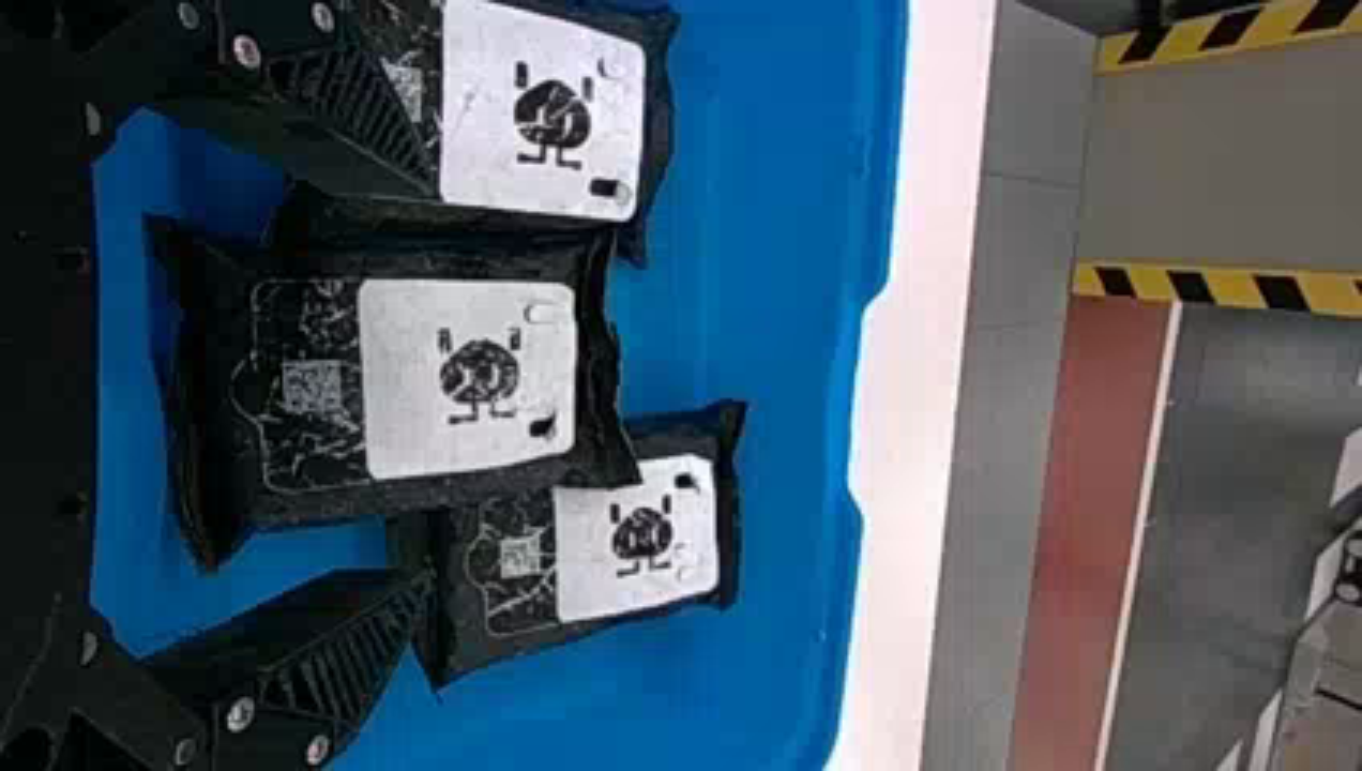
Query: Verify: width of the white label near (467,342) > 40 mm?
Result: Yep
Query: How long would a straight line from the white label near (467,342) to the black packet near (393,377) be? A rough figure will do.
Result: Roughly 23 mm in a straight line.
